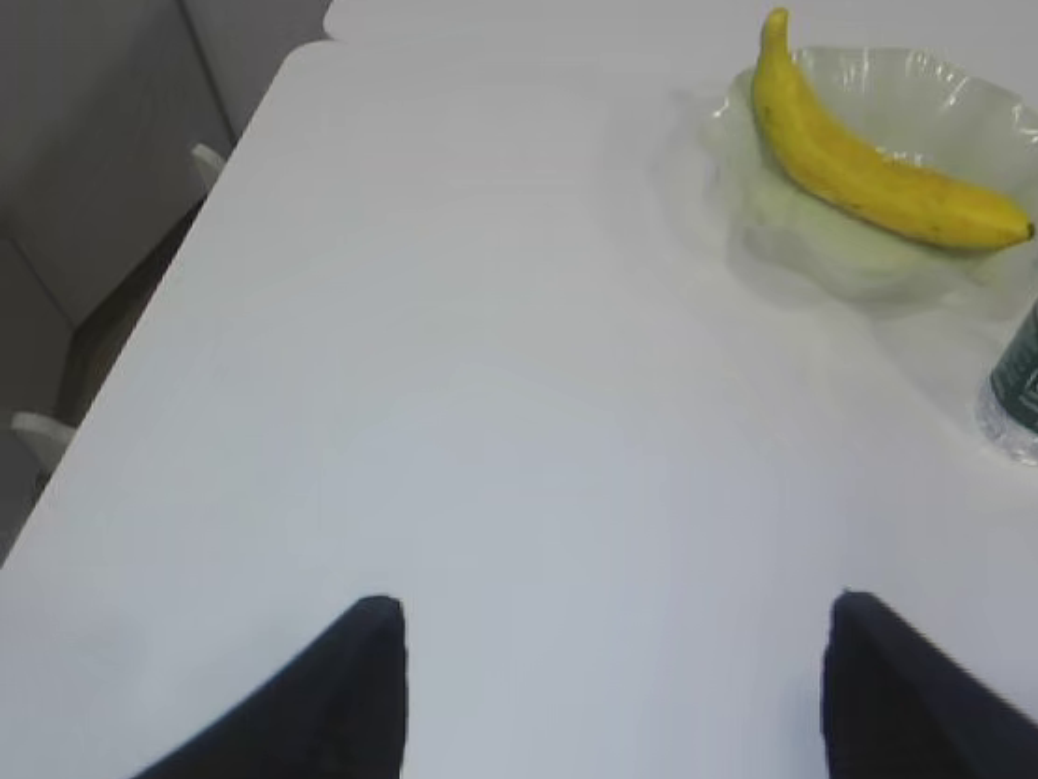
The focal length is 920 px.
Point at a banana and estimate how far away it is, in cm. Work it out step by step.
Pixel: (939, 210)
Opposite edges: (756, 67), (973, 250)
Size in the image = sqrt((973 - 756)^2 + (250 - 67)^2) = 284 px
Real size: about 16.9 cm
Distance from the camera = focal length * real size / size in the image = 920 * 16.9 / 284 = 54.7 cm
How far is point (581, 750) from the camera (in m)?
0.386
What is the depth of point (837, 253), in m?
0.565
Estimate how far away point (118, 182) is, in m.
1.517
